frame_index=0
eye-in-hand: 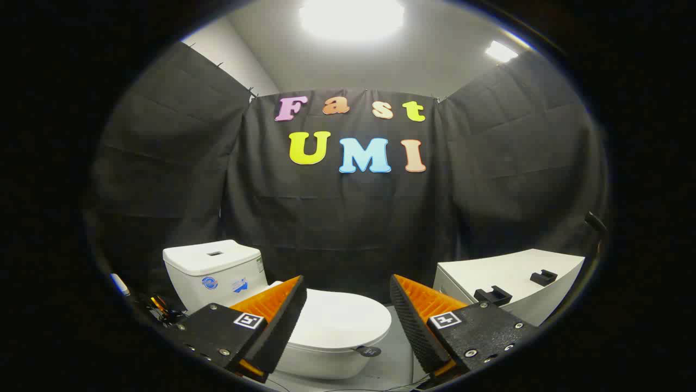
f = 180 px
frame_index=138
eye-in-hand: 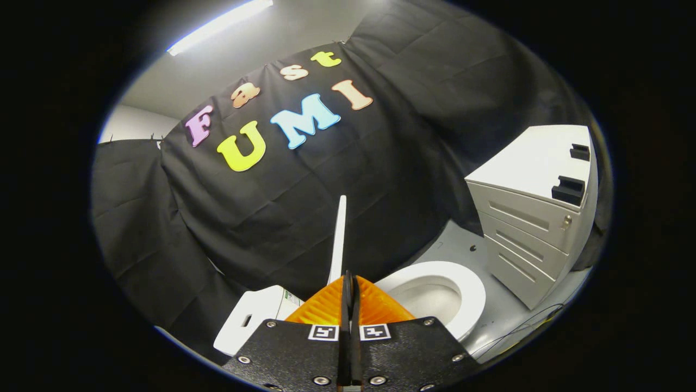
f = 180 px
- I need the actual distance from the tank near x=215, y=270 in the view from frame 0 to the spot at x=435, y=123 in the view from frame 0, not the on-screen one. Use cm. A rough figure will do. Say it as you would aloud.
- One hundred sixty-seven centimetres
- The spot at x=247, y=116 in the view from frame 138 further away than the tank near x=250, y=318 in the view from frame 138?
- Yes
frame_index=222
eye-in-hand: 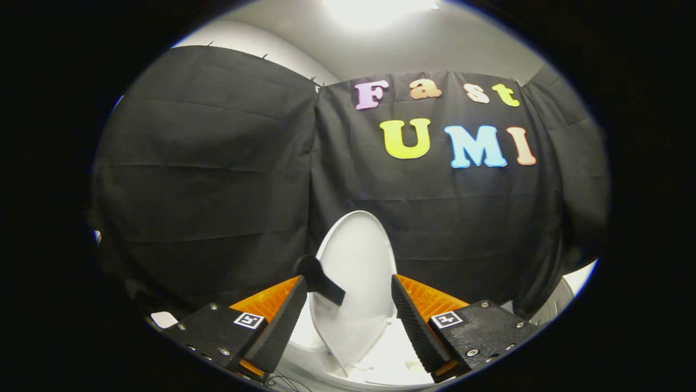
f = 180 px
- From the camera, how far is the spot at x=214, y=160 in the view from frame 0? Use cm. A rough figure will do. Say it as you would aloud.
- Ninety-five centimetres
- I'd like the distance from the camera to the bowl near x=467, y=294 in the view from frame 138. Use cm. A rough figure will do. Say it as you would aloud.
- Twenty-eight centimetres
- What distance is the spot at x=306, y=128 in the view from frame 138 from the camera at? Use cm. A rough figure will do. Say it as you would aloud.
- Ninety-five centimetres
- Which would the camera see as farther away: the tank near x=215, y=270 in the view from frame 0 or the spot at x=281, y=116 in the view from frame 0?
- The spot at x=281, y=116 in the view from frame 0
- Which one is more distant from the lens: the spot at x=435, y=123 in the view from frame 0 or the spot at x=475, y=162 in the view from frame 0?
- The spot at x=435, y=123 in the view from frame 0
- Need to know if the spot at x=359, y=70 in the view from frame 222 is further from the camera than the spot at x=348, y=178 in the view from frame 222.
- Yes
